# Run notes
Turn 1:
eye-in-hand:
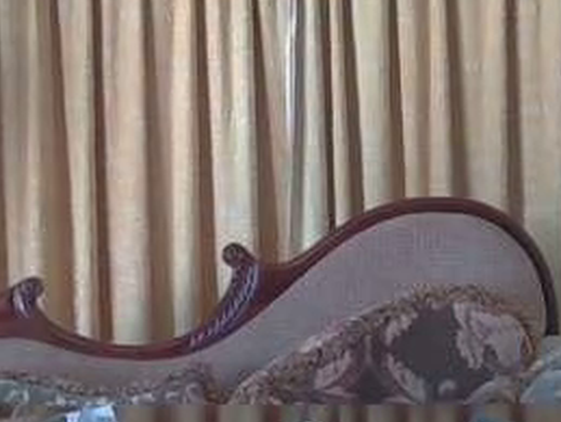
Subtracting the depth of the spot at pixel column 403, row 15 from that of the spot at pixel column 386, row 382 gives -2.9 feet.
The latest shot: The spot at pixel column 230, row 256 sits 7.4 feet from the camera.
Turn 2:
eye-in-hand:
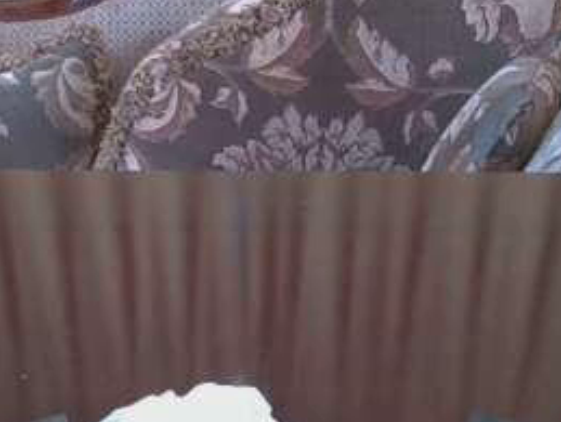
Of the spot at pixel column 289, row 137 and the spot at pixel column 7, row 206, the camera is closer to the spot at pixel column 7, row 206.
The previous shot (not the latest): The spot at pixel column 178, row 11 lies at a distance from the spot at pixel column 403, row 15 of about 2.4 feet.
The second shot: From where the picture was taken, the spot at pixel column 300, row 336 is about 1.0 feet away.
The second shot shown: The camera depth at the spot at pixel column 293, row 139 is 4.3 feet.
